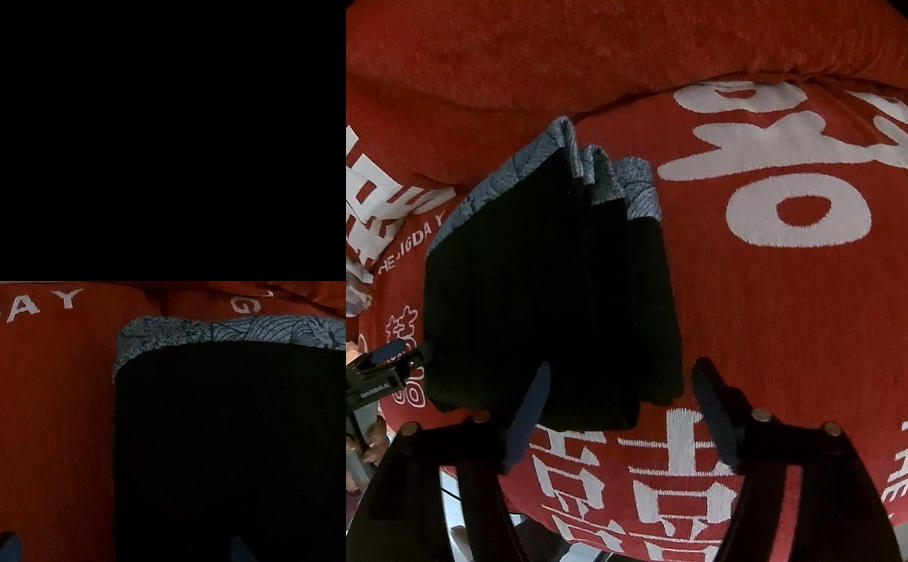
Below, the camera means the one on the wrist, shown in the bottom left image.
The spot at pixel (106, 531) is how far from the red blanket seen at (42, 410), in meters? 0.096
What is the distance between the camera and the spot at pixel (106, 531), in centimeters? 15.0
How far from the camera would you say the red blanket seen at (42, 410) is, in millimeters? 161
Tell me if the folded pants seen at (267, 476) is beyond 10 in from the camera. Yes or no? No.
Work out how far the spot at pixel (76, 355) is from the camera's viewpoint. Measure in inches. 7.2
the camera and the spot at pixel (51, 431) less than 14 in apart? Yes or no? Yes.
